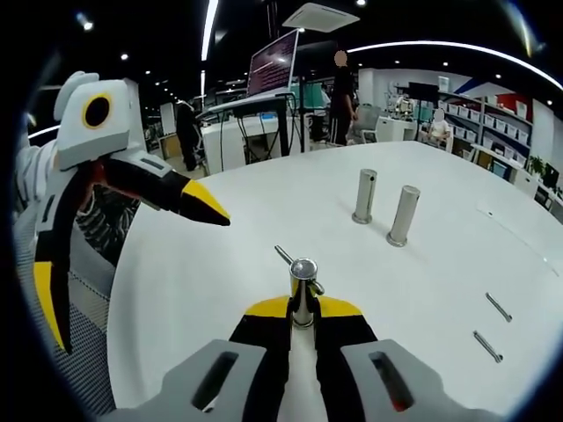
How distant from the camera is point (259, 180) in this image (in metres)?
0.351

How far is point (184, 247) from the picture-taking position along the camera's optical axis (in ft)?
0.639

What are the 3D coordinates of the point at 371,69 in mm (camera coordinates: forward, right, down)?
(4081, 2395, -4479)

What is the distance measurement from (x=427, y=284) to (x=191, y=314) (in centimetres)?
21.0

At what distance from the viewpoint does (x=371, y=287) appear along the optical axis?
14.0cm

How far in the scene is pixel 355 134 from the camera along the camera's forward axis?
2178 mm

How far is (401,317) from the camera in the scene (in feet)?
0.363

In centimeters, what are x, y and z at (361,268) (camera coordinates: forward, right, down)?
(16.0, 6.2, 5.0)

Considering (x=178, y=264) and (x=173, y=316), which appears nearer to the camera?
(x=173, y=316)

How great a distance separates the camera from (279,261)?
0.572 feet

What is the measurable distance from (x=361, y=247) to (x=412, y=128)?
3882 millimetres

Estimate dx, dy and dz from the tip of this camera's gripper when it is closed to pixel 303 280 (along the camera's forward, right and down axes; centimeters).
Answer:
(-4.1, 0.1, -3.1)

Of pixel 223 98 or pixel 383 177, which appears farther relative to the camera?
pixel 223 98

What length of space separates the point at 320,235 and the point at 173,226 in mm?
208

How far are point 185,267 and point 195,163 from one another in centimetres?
338.2

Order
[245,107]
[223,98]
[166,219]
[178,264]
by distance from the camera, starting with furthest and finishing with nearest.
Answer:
[223,98] > [245,107] > [166,219] > [178,264]

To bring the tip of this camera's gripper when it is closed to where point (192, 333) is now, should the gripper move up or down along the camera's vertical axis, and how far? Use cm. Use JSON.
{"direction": "down", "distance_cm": 3.1}

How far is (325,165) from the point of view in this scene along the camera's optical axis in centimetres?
40.7

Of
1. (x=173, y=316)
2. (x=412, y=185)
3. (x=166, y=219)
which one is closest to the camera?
(x=173, y=316)

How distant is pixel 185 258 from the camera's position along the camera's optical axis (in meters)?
0.179

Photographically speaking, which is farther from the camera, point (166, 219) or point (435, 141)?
point (435, 141)

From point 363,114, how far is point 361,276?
248.0 centimetres

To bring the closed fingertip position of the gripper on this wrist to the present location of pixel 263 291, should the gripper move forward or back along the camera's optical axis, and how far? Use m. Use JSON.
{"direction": "forward", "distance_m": 0.020}

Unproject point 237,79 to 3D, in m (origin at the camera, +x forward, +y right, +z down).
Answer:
(4.102, -1.591, -3.848)

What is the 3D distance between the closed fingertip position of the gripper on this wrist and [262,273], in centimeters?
5.0

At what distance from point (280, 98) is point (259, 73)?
27.8cm

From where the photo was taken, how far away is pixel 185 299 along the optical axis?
135mm
